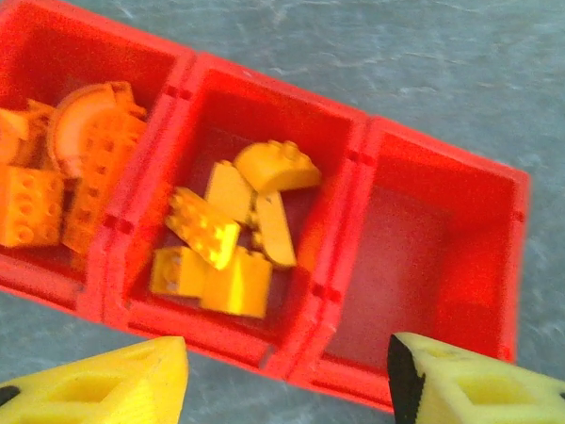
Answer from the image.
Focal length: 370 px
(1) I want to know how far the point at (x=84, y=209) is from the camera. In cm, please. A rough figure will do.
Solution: Approximately 24 centimeters
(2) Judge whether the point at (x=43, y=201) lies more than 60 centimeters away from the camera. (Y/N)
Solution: N
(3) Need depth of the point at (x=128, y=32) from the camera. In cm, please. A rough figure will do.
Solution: Approximately 23 centimeters
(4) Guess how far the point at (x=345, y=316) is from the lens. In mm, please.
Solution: Approximately 285 millimeters
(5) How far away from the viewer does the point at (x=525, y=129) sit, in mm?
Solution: Approximately 369 millimeters
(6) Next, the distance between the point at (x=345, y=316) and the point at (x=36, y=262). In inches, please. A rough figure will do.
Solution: Approximately 8 inches
